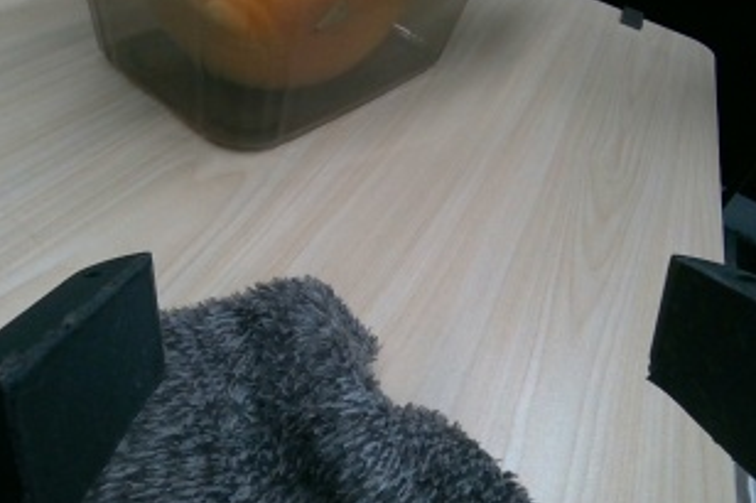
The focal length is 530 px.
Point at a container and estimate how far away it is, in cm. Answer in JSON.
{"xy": [268, 55], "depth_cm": 22.5}
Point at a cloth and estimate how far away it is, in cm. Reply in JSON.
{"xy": [305, 433], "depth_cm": 13.9}
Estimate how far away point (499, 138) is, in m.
0.321
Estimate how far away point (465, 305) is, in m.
0.226
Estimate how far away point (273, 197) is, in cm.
24.6
